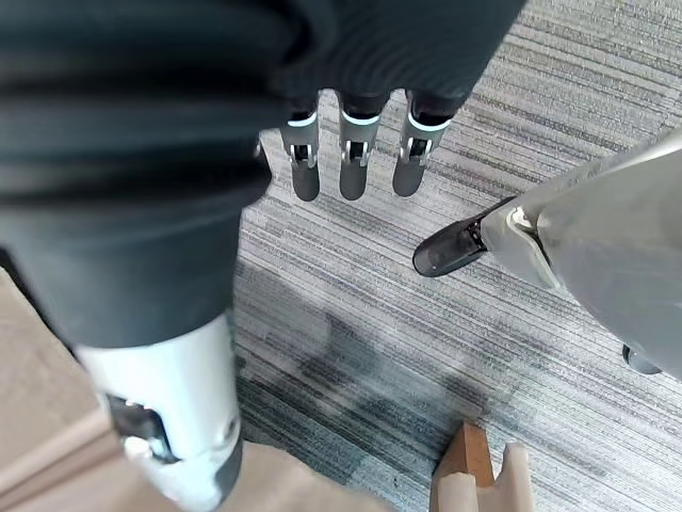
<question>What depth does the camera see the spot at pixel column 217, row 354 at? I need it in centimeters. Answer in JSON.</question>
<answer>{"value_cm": 7.7}</answer>
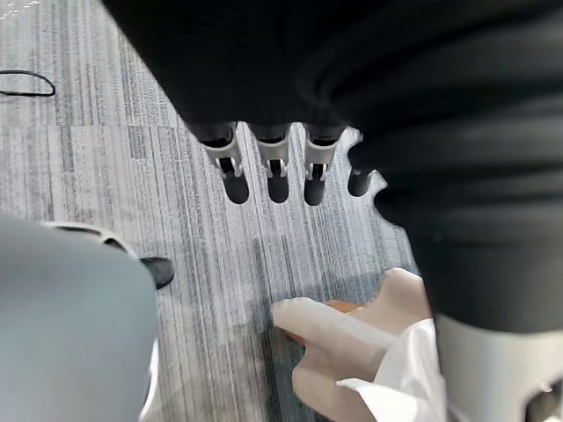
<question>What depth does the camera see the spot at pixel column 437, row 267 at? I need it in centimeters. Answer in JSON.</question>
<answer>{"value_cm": 6.4}</answer>
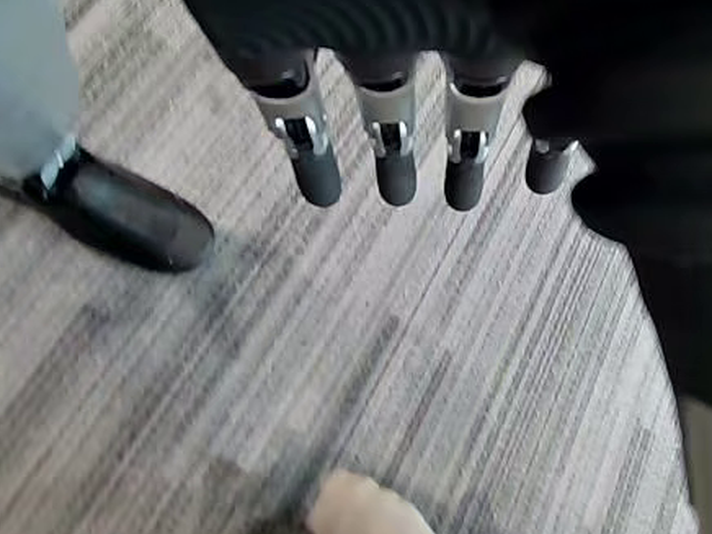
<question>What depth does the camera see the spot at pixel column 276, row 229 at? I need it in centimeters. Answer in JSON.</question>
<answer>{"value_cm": 48.0}</answer>
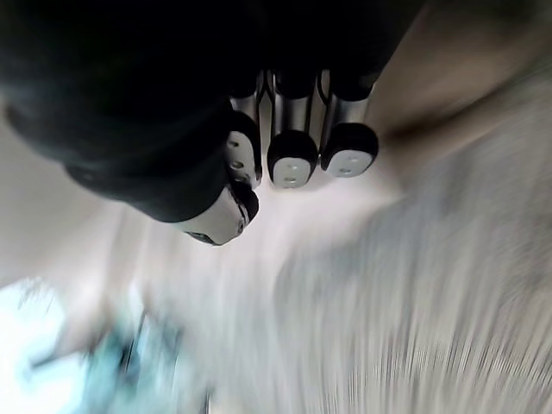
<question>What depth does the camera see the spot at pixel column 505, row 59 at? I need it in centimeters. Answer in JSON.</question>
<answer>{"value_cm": 14.0}</answer>
